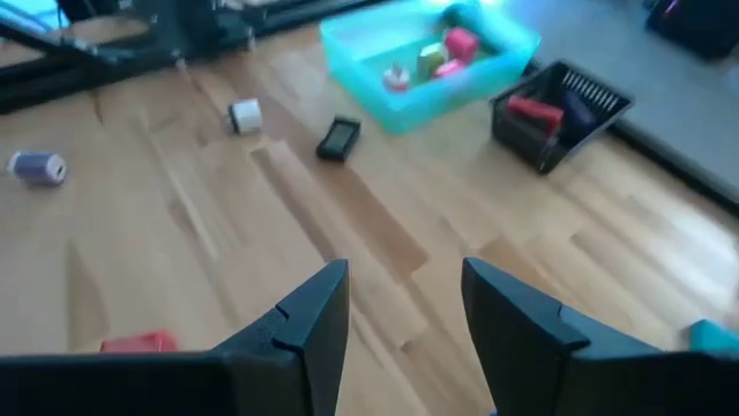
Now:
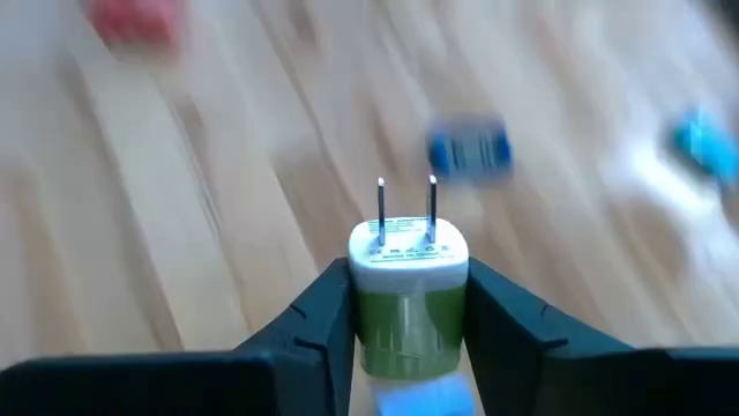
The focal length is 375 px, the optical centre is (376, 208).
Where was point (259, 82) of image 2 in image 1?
out of view
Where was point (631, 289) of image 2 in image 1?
out of view
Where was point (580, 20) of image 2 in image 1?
[557, 243]
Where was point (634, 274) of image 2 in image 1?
out of view
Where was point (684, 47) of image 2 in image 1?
[671, 233]
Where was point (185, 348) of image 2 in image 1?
out of view
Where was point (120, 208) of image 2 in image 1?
out of view
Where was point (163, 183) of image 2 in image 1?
out of view
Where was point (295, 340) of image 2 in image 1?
on the gripper
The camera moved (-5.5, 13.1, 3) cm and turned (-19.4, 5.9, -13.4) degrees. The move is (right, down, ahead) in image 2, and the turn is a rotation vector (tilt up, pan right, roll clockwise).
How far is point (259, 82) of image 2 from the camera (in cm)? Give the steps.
In image 1: out of view, so can't triangulate
Estimated depth ~ 27.0 cm
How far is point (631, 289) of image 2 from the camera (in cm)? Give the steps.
In image 1: out of view, so can't triangulate
Estimated depth ~ 30.3 cm
